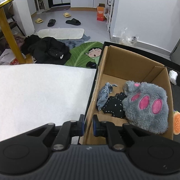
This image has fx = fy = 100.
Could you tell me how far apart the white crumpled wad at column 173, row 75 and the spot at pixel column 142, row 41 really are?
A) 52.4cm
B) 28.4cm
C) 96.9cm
C)

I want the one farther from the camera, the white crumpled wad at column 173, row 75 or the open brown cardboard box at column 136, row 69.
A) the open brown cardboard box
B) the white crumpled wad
B)

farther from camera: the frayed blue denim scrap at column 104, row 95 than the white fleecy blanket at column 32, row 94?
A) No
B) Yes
A)

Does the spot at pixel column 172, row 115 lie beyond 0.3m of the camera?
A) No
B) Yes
A)

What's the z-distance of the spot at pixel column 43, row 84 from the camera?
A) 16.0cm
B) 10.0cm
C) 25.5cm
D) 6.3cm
C)

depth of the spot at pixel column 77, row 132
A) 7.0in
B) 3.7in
B)

